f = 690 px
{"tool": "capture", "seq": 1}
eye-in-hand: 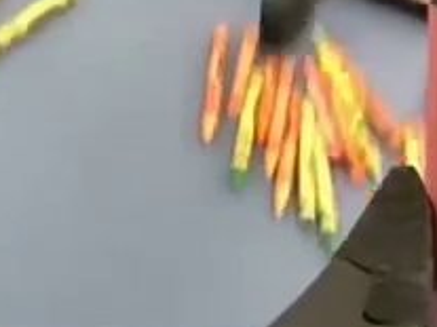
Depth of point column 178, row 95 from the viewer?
39.6 centimetres.

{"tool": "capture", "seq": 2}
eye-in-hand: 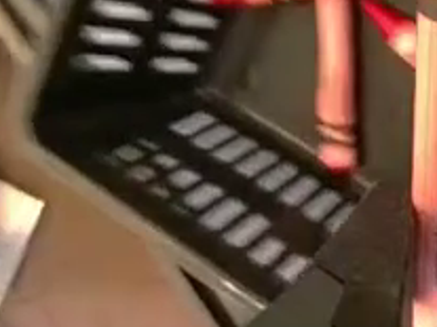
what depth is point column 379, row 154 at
17.3 centimetres.

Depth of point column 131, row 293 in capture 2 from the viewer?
23.9 centimetres.

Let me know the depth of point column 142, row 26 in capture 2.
16.9 centimetres.

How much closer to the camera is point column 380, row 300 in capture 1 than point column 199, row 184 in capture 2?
10.0 centimetres.

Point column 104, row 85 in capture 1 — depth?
38.5 centimetres.

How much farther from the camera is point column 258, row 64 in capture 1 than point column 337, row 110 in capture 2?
26.2 centimetres.

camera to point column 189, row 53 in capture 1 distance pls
42.2 centimetres.

